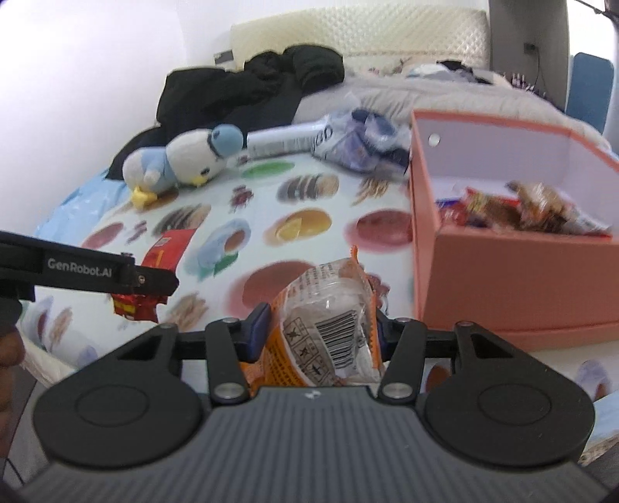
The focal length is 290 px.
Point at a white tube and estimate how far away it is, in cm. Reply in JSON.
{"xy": [282, 141], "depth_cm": 58.1}
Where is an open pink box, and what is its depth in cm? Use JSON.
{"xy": [503, 267], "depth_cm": 14.0}
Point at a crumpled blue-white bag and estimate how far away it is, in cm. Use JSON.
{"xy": [363, 143], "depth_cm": 44.5}
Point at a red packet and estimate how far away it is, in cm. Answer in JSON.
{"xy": [172, 249], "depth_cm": 19.8}
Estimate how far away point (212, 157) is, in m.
0.506
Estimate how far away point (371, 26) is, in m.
1.454
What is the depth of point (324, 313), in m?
0.109
